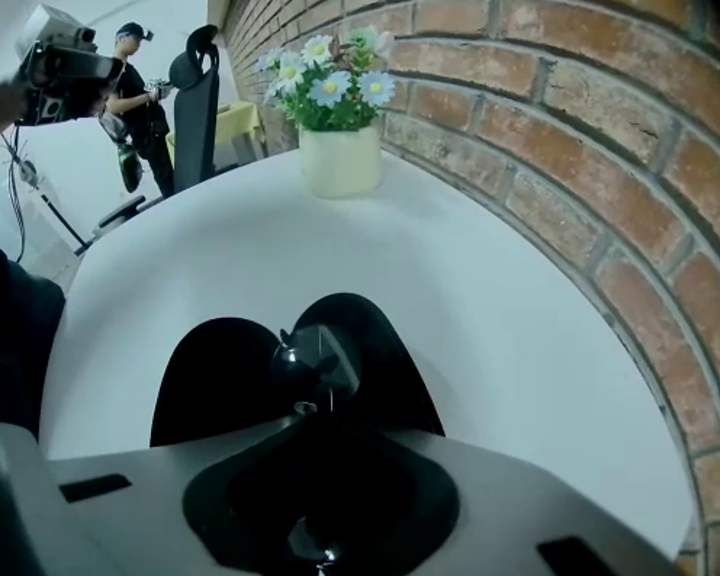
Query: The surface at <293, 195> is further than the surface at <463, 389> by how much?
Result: 14.4 cm
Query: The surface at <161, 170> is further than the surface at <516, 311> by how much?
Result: 84.0 cm
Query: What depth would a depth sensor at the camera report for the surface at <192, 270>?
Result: 19.4 cm
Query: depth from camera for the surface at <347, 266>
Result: 19.9 cm
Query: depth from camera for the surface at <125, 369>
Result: 12.3 cm
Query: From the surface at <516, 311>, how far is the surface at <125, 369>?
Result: 35.2 cm
